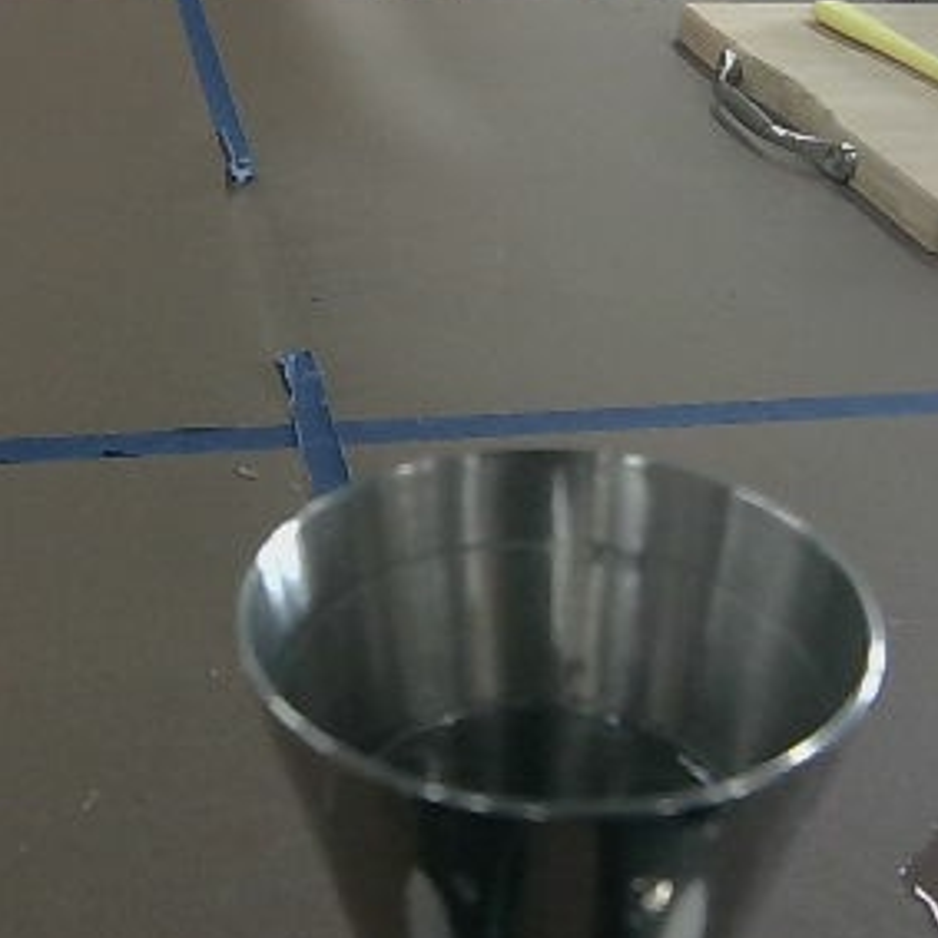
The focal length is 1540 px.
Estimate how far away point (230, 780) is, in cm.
26.7
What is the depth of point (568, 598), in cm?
21.8
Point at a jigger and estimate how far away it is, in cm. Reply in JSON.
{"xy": [561, 681], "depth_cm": 21.6}
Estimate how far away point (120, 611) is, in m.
0.31
